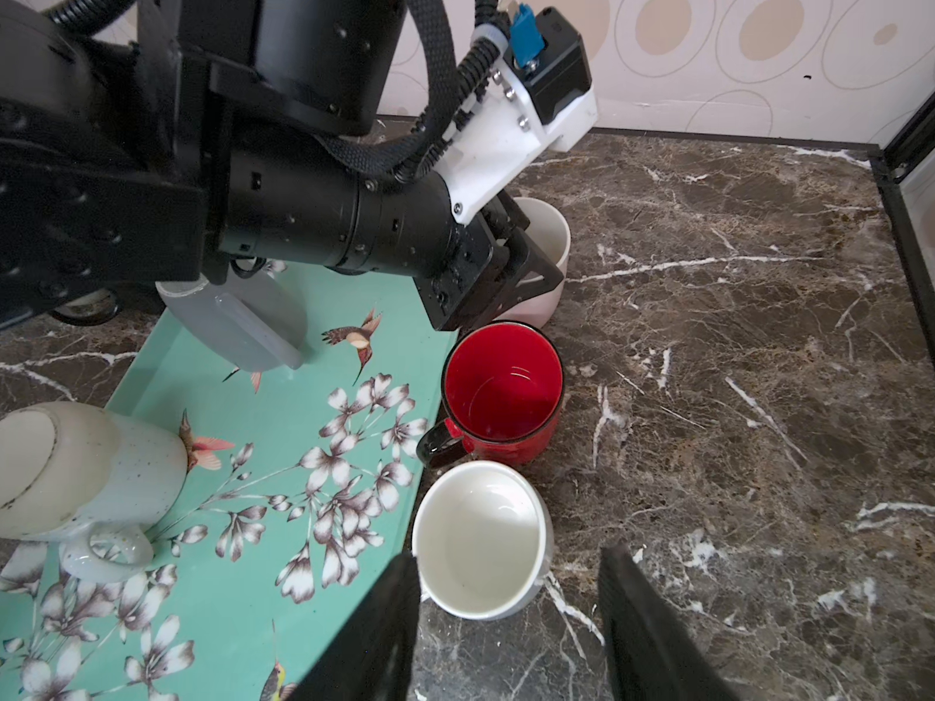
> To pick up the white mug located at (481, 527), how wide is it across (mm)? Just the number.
84
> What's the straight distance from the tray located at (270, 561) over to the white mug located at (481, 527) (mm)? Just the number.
190
